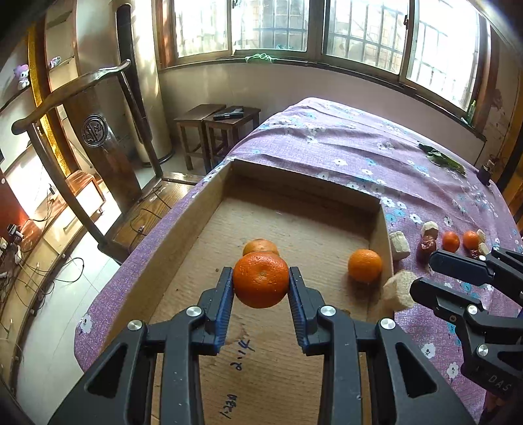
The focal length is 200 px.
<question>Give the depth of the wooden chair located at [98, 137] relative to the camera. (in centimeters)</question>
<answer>42.5 cm</answer>
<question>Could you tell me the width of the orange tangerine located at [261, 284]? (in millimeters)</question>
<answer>31 mm</answer>
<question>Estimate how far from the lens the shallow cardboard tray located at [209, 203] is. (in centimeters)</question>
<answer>22.7 cm</answer>
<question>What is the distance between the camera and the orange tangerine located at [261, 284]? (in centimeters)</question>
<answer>10.2 cm</answer>
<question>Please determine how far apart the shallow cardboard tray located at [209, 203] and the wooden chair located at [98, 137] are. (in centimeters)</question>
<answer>53.4 cm</answer>
